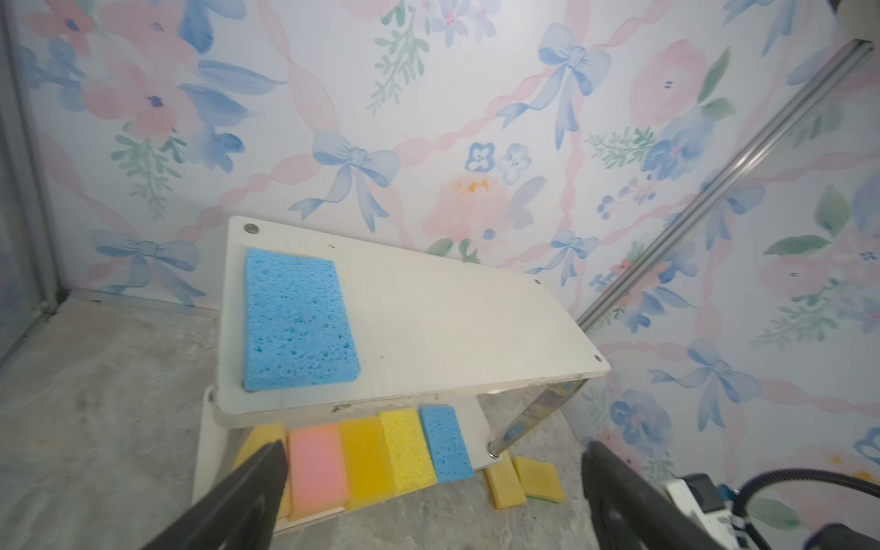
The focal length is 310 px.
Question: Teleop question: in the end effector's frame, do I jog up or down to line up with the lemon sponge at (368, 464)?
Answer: Down

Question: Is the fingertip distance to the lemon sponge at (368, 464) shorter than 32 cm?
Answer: No

